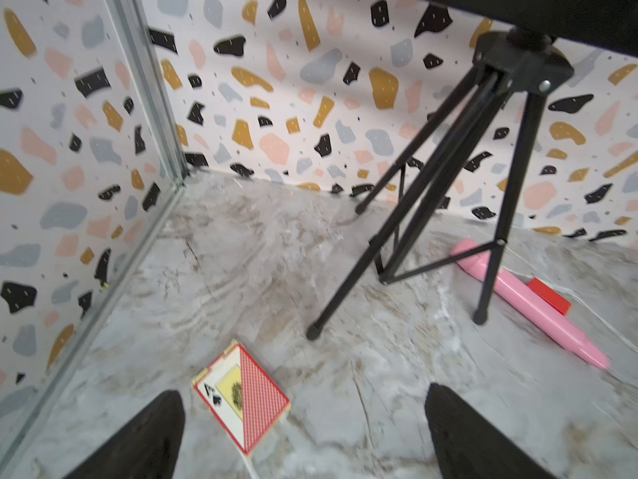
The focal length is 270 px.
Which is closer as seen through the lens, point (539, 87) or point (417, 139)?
point (539, 87)

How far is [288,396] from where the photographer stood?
30.8 centimetres

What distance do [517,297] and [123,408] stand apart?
532mm

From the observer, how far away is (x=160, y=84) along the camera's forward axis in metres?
0.43

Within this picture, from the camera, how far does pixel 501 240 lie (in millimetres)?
294

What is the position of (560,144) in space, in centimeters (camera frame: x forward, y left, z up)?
(45.4, -38.3, 14.1)

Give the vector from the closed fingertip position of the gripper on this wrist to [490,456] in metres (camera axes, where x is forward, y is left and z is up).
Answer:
(-0.030, -0.045, 0.006)

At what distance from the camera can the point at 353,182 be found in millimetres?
533

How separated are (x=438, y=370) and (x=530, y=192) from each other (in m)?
0.38

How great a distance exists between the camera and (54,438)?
0.832 feet

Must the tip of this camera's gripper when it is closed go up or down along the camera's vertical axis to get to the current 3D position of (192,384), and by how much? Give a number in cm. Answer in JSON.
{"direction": "down", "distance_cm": 9.6}

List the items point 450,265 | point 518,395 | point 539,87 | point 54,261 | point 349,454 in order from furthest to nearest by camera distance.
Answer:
1. point 450,265
2. point 518,395
3. point 54,261
4. point 349,454
5. point 539,87

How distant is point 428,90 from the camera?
0.41 metres

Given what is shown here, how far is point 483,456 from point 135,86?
1.763 ft

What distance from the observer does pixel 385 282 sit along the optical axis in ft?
1.34

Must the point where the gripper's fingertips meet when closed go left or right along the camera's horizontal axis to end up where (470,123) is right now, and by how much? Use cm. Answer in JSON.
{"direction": "right", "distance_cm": 11.5}

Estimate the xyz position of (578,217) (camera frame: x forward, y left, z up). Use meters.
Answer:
(0.550, -0.502, 0.039)

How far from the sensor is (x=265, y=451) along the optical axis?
274mm

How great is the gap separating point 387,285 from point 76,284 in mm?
442

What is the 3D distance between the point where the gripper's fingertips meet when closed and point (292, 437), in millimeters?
244

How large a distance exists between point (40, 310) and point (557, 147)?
0.77 m

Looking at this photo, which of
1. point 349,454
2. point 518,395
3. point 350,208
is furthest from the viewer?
point 350,208

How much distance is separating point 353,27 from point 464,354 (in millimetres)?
436

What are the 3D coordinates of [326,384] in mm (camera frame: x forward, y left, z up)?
(321, -8, -165)

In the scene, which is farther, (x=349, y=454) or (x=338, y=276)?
(x=338, y=276)

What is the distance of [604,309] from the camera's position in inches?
17.91

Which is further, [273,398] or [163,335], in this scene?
[163,335]
